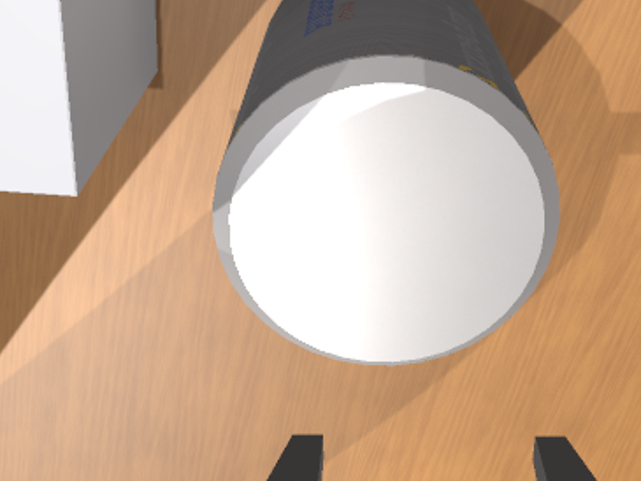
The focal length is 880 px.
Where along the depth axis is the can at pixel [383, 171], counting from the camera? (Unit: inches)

Roughly 7.0in

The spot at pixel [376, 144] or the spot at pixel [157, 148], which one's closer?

The spot at pixel [376, 144]

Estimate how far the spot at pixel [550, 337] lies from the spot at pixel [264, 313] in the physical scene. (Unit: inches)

Roughly 6.5in

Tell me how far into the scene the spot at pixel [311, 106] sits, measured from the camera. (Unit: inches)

Roughly 6.7in

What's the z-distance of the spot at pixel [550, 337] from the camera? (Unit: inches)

Roughly 12.9in

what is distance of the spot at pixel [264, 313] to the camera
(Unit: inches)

Roughly 7.7in

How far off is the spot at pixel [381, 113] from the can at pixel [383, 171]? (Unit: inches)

Roughly 0.5in

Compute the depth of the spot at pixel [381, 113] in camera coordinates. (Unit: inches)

Roughly 6.7in

